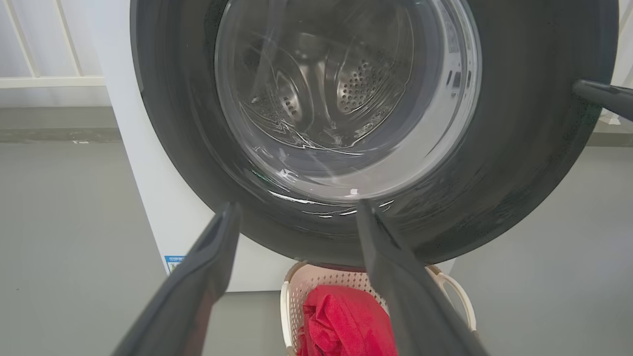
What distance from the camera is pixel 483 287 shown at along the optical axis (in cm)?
74.5

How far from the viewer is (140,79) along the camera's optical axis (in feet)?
1.225

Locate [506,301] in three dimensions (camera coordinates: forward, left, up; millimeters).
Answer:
(712, -452, -294)

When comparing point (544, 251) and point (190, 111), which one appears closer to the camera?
point (190, 111)

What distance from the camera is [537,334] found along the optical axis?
0.640 metres

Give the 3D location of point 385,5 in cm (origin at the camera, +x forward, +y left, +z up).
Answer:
(39.4, -9.1, 22.8)

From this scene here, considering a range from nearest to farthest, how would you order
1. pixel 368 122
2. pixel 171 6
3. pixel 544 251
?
pixel 171 6 < pixel 368 122 < pixel 544 251

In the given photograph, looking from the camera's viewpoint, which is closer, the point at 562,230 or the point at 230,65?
the point at 230,65

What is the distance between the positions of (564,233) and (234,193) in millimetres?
1025

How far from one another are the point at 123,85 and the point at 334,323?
1.617ft

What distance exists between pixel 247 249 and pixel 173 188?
7.42 inches

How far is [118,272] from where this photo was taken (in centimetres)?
71.9

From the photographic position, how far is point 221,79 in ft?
1.386

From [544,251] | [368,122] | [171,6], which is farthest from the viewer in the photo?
[544,251]

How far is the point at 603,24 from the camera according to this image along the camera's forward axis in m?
0.246

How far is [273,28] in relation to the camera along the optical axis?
41.0 centimetres

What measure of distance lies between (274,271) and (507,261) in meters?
0.644

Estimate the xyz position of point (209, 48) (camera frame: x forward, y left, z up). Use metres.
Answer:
(0.387, 0.142, 0.173)

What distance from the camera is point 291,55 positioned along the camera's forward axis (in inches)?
17.17

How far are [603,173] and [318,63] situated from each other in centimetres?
147.7

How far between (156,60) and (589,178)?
1.584m

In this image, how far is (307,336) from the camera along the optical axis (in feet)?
1.670

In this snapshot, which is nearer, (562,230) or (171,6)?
(171,6)
